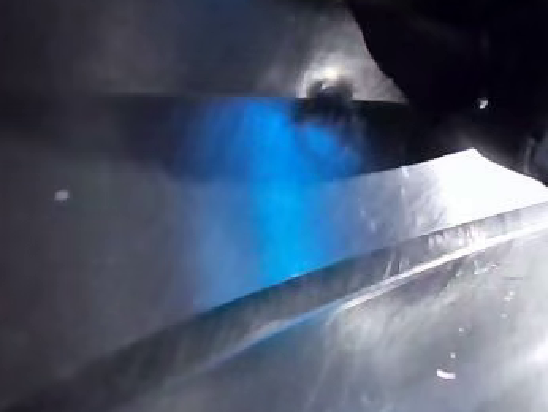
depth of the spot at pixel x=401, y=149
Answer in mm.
98 millimetres
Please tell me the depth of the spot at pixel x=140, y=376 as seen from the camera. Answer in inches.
2.9 inches
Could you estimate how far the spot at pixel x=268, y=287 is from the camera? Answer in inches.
3.3 inches
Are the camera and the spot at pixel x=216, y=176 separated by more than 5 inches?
no
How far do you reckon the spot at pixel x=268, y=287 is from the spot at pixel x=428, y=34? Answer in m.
0.051 metres
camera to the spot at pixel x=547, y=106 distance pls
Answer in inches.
2.7 inches
